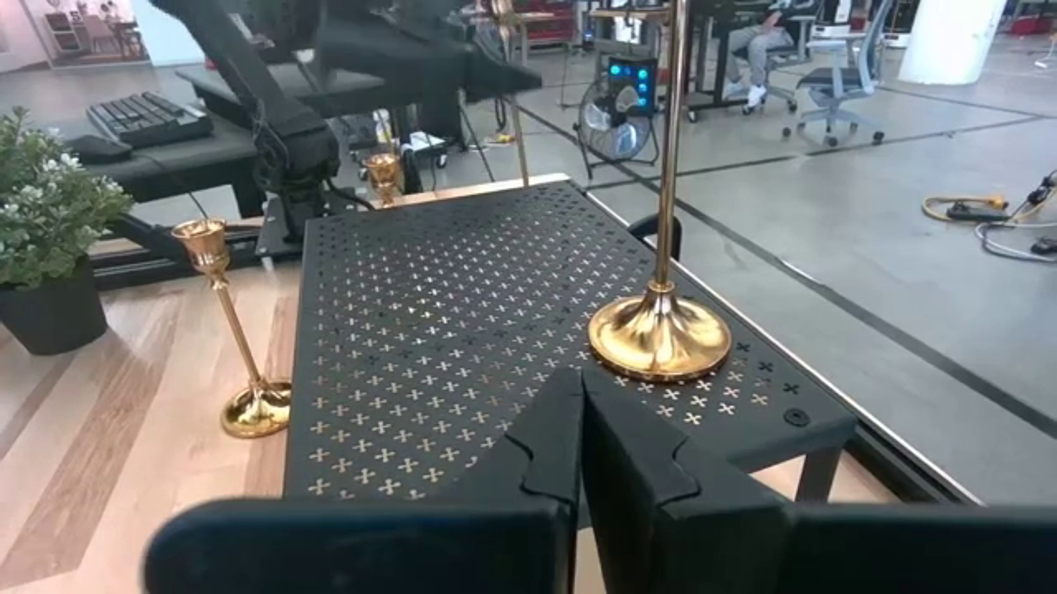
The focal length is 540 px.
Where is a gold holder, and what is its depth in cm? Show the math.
Location: (255, 418)
Edges: (208, 220), (263, 434)
Span in pixels = sqrt((263 - 208)^2 + (434 - 220)^2) = 221 px
Real span: about 16.8 cm
Depth = focal length * real span / span in pixels = 540 * 16.8 / 221 = 41.0 cm
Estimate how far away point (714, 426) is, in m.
0.21
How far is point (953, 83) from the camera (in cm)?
479.0
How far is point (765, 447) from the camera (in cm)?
20.5
